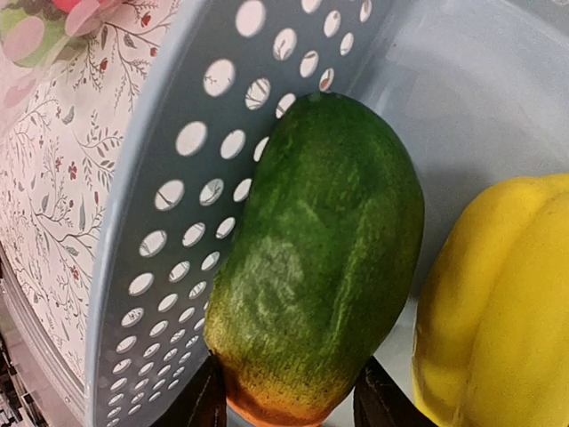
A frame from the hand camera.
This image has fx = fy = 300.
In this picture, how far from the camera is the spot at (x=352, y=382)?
7.2 centimeters, roughly.
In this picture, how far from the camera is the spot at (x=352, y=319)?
6.8 centimeters, roughly.
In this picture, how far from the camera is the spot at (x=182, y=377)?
14.9 centimeters, roughly.
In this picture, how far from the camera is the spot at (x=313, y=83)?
8.8 centimeters, roughly.
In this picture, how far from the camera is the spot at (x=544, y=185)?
6.8 centimeters, roughly.
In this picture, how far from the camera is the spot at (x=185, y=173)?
6.8 centimeters, roughly.
